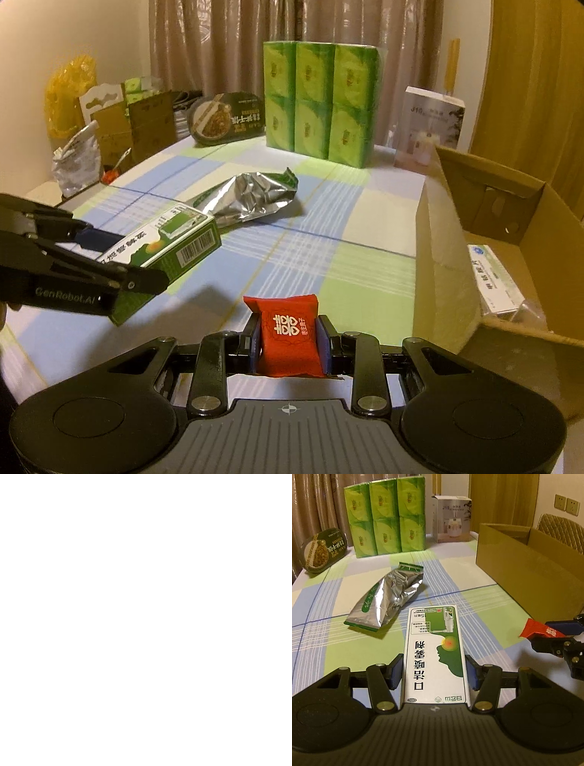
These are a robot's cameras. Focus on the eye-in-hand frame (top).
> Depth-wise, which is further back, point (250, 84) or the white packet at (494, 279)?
point (250, 84)
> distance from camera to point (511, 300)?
around 0.251 meters
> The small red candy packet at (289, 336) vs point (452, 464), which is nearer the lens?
point (452, 464)
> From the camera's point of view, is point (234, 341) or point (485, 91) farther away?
point (485, 91)
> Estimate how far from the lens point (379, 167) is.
around 0.588 meters
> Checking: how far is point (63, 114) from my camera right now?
around 1.037 meters
